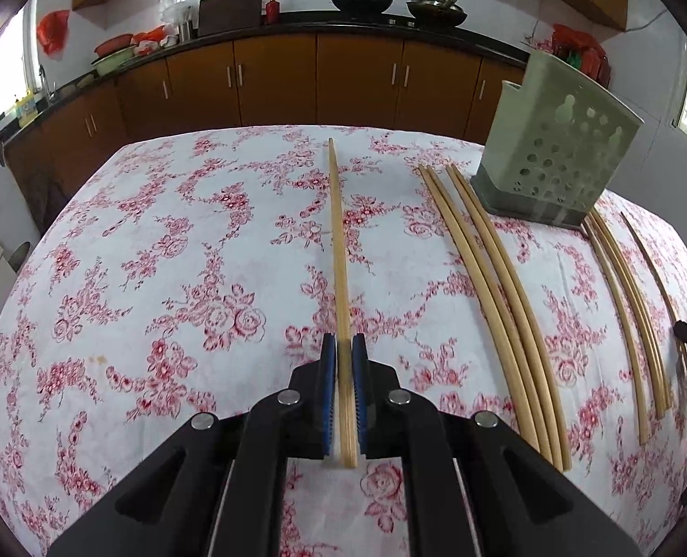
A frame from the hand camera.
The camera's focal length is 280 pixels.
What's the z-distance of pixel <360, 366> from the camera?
Approximately 3.6 in
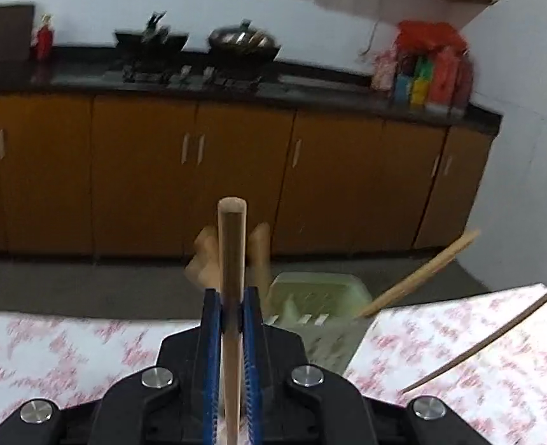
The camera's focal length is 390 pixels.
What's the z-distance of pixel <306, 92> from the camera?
Approximately 62.5 in
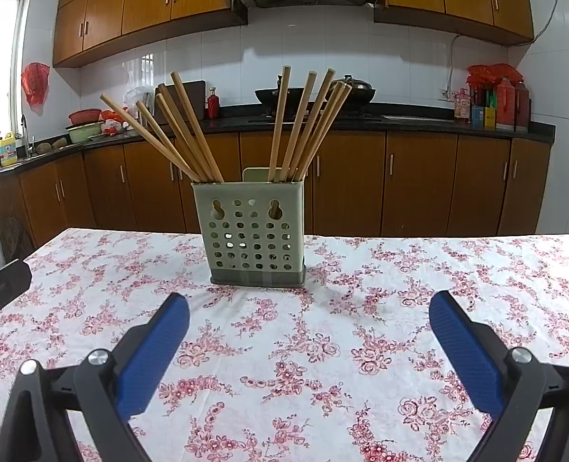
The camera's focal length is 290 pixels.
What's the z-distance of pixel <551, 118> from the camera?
Approximately 44.4 in
